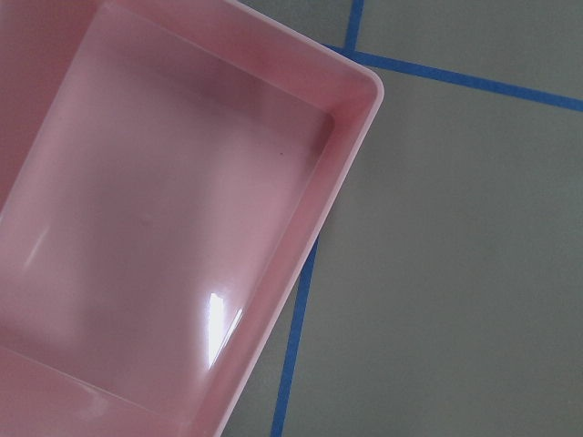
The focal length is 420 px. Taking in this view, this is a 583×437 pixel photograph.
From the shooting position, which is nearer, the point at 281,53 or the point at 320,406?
the point at 281,53

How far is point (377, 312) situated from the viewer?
0.38 metres

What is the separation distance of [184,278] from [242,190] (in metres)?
0.09

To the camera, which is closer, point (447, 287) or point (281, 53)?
point (281, 53)

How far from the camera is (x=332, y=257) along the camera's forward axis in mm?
376

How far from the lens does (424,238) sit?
38.1 cm

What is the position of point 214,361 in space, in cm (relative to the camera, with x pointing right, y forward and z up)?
(-6.9, 37.1, -12.8)

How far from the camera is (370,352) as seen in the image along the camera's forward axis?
1.254ft

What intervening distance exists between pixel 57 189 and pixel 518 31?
0.43m

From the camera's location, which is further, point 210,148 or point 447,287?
point 447,287

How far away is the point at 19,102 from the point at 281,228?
22.6 centimetres

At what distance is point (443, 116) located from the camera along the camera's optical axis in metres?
0.38

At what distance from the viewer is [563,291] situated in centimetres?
39.4

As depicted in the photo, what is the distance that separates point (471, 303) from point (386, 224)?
0.356ft

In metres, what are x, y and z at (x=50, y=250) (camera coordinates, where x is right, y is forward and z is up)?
(-0.205, 0.356, -0.029)

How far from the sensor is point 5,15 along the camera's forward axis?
27.0 centimetres

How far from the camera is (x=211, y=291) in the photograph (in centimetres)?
36.8

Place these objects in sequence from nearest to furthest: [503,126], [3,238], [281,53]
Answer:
[281,53] < [3,238] < [503,126]

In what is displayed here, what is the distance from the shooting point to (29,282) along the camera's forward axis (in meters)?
0.36

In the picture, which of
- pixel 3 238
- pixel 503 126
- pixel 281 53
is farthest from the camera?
pixel 503 126

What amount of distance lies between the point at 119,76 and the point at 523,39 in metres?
0.36

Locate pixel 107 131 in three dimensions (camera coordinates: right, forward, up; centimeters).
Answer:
(-15.6, 35.4, 7.2)

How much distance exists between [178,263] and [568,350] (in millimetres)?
372
